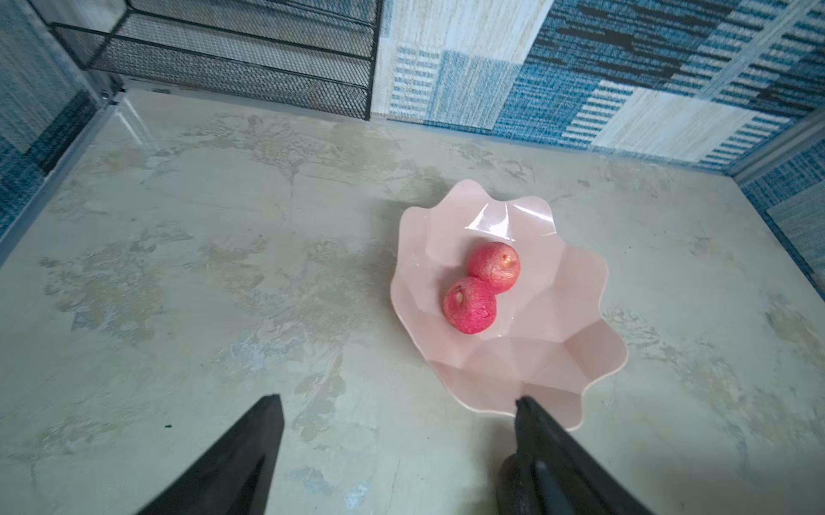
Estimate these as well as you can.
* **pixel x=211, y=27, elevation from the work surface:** 0.082 m
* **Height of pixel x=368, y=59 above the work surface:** 0.087 m
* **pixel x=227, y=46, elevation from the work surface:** 0.064 m
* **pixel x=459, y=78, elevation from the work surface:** 0.066 m
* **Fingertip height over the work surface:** 0.209 m
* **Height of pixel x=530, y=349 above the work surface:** 0.017 m
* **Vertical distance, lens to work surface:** 0.315 m
